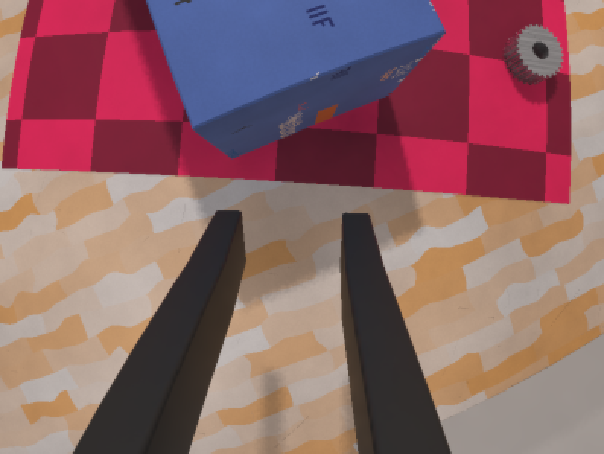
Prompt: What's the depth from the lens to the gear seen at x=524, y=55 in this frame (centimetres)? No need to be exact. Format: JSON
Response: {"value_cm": 22}

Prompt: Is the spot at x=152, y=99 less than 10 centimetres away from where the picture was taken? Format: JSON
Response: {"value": false}

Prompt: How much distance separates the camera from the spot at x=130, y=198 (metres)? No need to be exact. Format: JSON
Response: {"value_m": 0.24}

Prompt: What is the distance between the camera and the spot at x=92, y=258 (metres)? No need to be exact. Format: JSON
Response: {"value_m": 0.24}

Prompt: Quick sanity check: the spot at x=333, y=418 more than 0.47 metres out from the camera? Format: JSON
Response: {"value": false}

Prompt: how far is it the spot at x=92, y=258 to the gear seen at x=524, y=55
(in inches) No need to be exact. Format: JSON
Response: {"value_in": 11}

